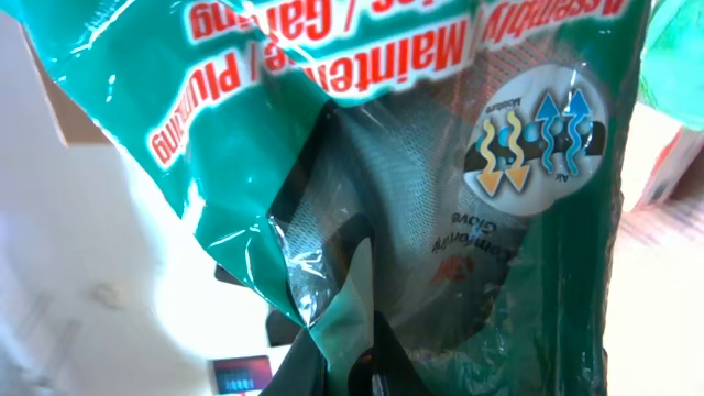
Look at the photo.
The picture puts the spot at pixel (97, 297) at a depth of 8.3 feet.
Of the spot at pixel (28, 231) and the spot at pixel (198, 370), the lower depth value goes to the spot at pixel (28, 231).
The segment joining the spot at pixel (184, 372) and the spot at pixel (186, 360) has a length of 0.4 feet.
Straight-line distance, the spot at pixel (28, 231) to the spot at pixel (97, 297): 2.0 feet.
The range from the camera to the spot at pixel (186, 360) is 9.5 feet.
